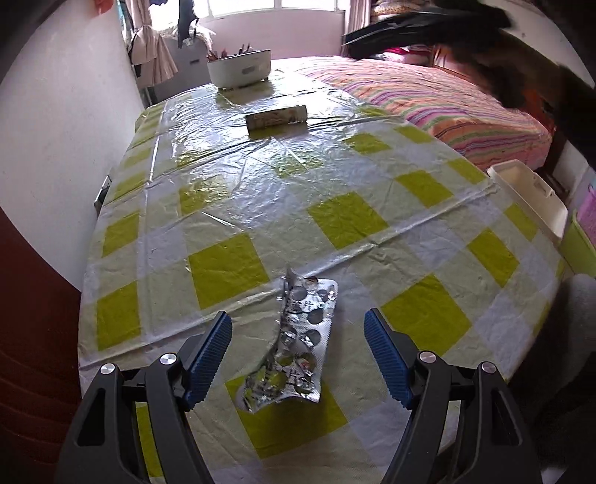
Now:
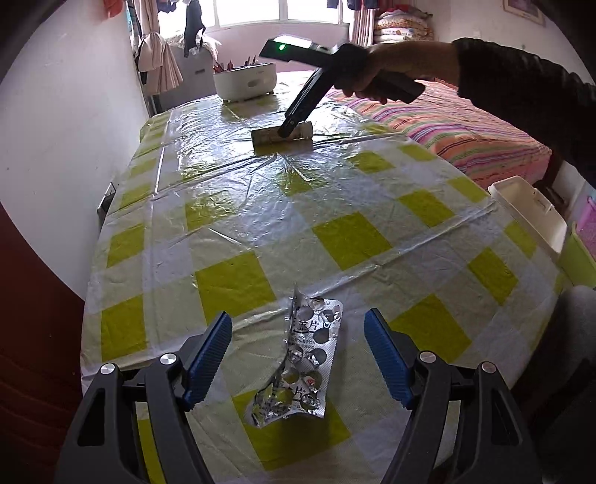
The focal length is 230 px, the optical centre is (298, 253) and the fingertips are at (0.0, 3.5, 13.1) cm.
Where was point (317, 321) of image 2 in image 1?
[311, 302]
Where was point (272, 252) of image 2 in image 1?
[266, 233]
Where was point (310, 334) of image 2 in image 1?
[304, 314]
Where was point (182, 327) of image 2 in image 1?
[176, 312]
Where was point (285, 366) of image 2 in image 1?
[277, 348]
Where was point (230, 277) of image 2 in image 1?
[223, 260]
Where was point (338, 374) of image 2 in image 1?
[333, 356]
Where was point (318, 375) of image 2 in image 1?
[312, 357]
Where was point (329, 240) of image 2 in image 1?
[324, 220]
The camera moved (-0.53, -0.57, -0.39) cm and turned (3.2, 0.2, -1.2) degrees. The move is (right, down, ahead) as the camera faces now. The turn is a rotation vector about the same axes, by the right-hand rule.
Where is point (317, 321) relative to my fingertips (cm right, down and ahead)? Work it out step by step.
Same point in image 1: (311, 302)
Lens distortion: small
Without the rotation = (311, 302) rotated by (-3.2, -0.2, 1.2) degrees = (309, 316)
Shift in x = 309 − 317 = -8 px, too small to triangulate
Depth by eye ≈ 14.7 cm
Right of the camera ≈ 1.3 cm
Down from the camera ≈ 4.5 cm
From the fingertips = (right, down, depth) − fingertips = (1.3, 4.5, 14.7) − (0.0, 3.5, 13.1) = (1.3, 1.0, 1.6) cm
Between the fingers? maybe
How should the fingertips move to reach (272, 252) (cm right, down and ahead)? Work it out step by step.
Same point in image 1: (266, 233)
Lens distortion: small
Without the rotation = (266, 233) rotated by (-3.2, -0.2, 1.2) degrees = (266, 245)
Shift in y = 245 − 252 = -7 px, too small to triangulate
Depth by eye ≈ 19.4 cm
Right of the camera = (x − centre x) × depth ÷ focal length = (272 − 298) × 19.4 ÷ 230 = -2.2 cm
Down from the camera = (y − centre y) × depth ÷ focal length = (252 − 253) × 19.4 ÷ 230 = -0.1 cm
From the fingertips = (right, down, depth) − fingertips = (-2.2, -0.1, 19.4) − (0.0, 3.5, 13.1) = (-2.2, -3.6, 6.3) cm
Between the fingers? no
